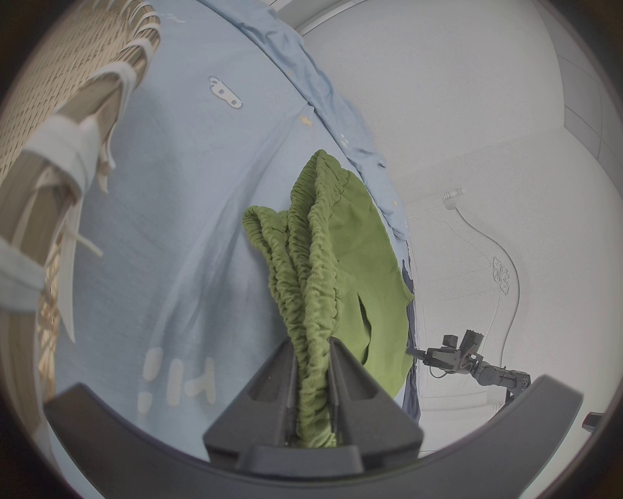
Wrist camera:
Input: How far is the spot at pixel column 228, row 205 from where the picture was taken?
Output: 11.2 cm.
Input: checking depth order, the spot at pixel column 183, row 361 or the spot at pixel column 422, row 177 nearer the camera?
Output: The spot at pixel column 183, row 361.
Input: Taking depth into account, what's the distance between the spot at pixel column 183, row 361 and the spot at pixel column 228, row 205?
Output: 10.2 cm.
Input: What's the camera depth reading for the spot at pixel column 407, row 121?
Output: 108.3 cm.
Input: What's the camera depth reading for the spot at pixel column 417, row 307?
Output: 88.2 cm.
